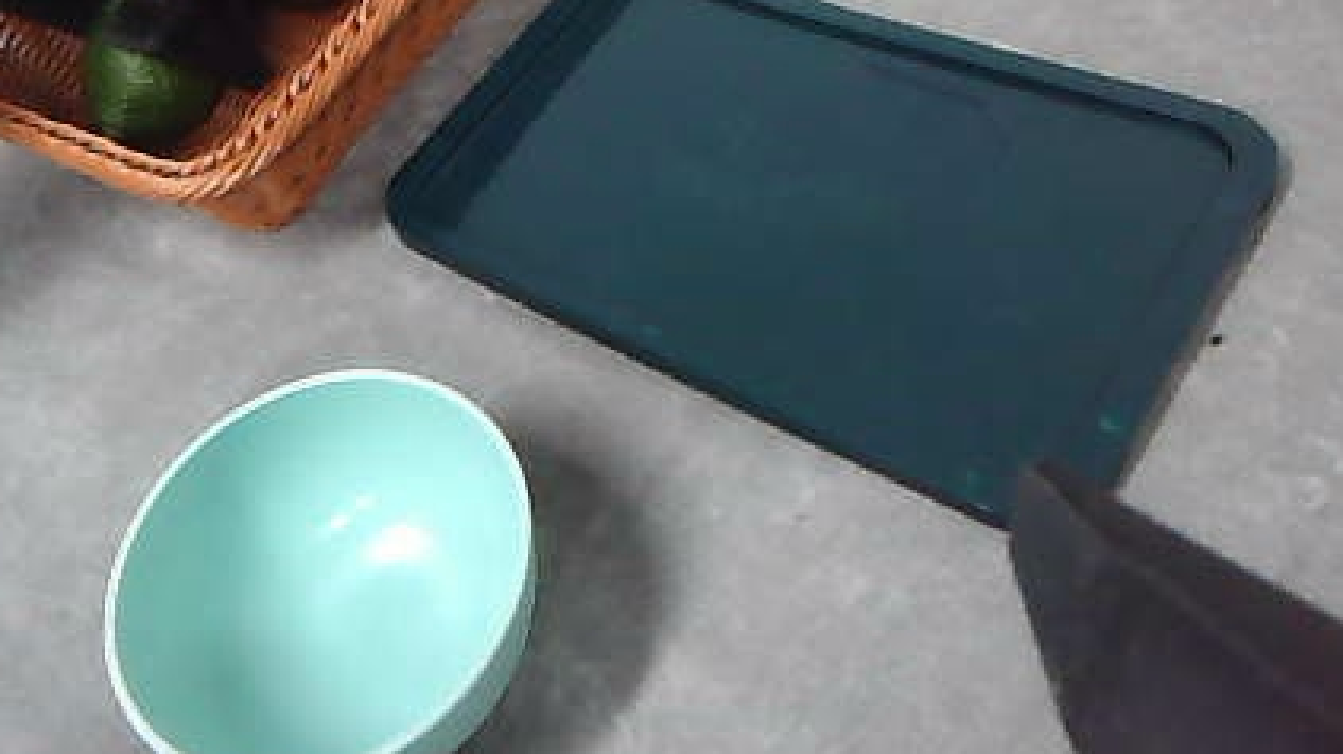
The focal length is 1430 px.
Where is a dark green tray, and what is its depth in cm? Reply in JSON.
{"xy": [943, 252], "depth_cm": 45.9}
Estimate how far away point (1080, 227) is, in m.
0.451
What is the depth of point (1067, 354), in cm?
42.3
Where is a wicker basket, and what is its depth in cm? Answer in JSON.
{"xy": [1, 74], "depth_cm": 60.8}
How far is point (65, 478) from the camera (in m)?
0.501
